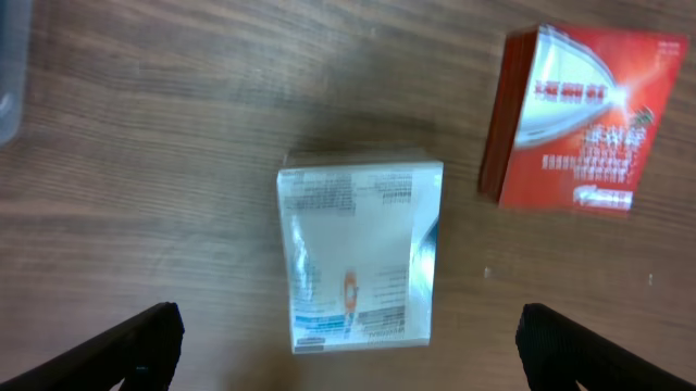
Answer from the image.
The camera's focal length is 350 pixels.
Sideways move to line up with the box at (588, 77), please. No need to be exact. 0.11 meters right.
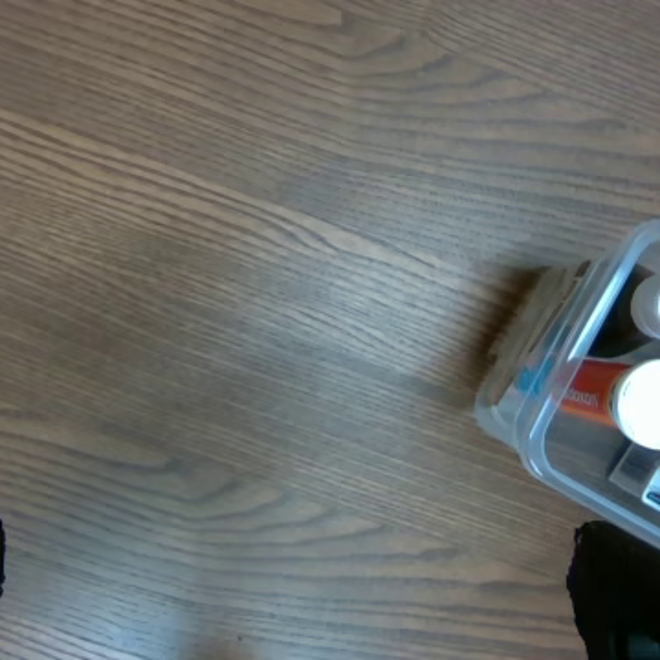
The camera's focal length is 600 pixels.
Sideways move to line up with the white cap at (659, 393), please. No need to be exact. 0.14 meters right.
